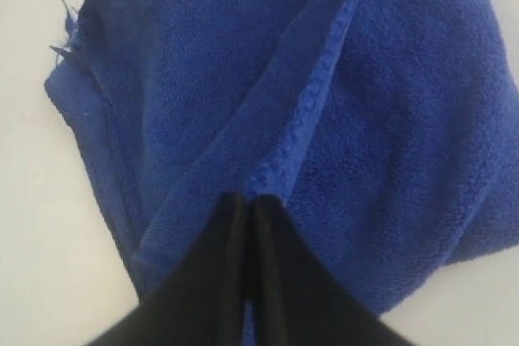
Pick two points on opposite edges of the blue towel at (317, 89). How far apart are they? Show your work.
Real size ~ 17.5 cm
Edge pixels: (87, 169), (498, 27)
Size in pixels = sqrt((498 - 87)**2 + (169 - 27)**2) = 435 px
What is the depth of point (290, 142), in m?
0.16
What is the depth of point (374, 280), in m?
0.16
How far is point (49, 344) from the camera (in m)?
0.22
